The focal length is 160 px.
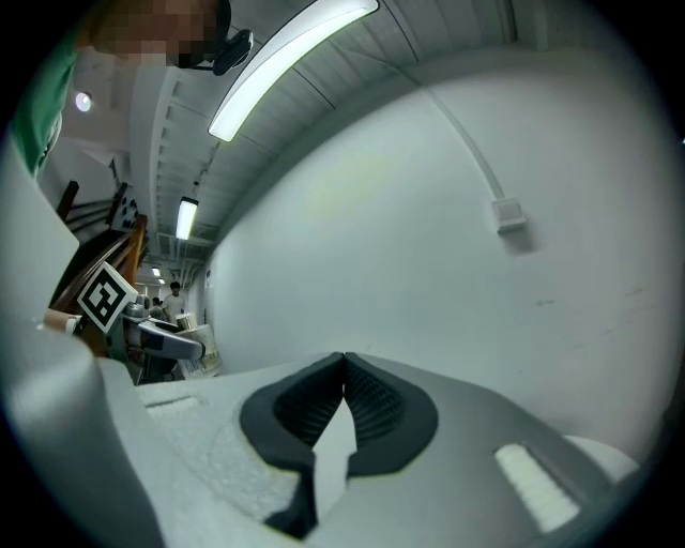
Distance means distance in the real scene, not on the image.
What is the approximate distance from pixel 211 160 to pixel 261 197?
0.72 meters

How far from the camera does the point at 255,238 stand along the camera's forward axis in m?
1.30

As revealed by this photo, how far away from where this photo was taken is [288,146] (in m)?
1.27

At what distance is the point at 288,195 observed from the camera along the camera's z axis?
1.07m

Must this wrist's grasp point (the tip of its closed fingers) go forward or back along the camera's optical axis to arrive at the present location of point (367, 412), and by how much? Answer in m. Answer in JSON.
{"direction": "back", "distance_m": 0.033}

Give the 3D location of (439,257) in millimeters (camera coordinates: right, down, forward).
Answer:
(308, -51, 479)

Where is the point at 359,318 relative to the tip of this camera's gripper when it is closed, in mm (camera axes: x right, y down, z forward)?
(65, 126, 514)

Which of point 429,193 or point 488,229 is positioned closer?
point 488,229

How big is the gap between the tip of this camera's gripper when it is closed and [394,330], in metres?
0.49

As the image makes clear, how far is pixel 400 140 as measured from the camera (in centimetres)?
60.8

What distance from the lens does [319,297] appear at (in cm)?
75.7

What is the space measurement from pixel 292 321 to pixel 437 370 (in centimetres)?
71.8

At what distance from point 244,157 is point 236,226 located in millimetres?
807

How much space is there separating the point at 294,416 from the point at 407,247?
1.868ft

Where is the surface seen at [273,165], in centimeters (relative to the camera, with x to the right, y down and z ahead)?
(-70.9, -108.0, 136.9)

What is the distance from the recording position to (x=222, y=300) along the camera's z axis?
169.8cm

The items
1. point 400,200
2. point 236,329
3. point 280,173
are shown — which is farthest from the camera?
point 236,329

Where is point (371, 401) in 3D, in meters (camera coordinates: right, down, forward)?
(0.015, 0.070, 0.073)

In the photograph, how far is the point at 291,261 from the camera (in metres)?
0.92

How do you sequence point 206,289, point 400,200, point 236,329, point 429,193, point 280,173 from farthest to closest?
point 206,289 > point 236,329 > point 280,173 > point 400,200 > point 429,193

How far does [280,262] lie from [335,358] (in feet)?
3.22

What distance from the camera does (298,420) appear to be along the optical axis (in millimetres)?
63

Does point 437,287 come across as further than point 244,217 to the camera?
No

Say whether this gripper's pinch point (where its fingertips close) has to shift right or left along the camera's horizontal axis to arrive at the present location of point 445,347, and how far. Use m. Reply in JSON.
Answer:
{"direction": "right", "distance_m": 0.320}

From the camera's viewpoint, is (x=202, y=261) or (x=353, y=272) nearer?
(x=353, y=272)

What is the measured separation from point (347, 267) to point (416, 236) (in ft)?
1.00

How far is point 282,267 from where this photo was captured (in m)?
0.98
